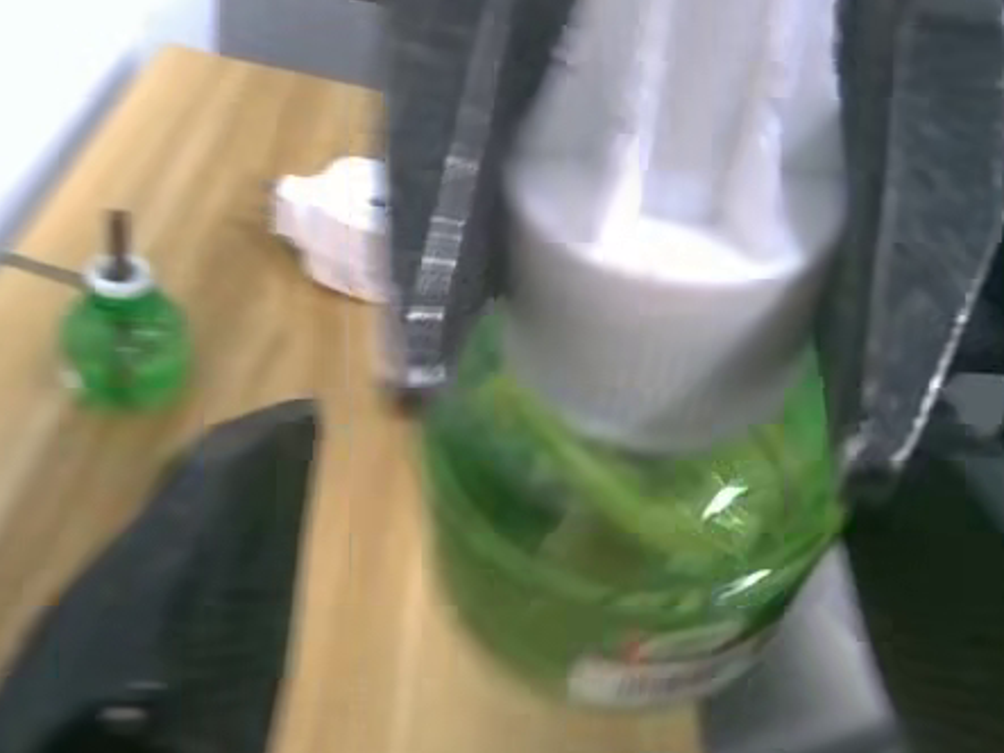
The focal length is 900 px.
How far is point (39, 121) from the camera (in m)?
0.383
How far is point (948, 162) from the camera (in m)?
0.063
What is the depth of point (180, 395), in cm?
34.5
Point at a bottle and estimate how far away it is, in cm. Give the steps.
Position in the image: (123, 339)
Edges: (125, 216), (125, 409)
Size in the image = 409 − 216 = 193 px
Real size ≈ 7.1 cm
Depth = focal length × real size / size in the image = 900 × 7.1 / 193 = 33.1 cm
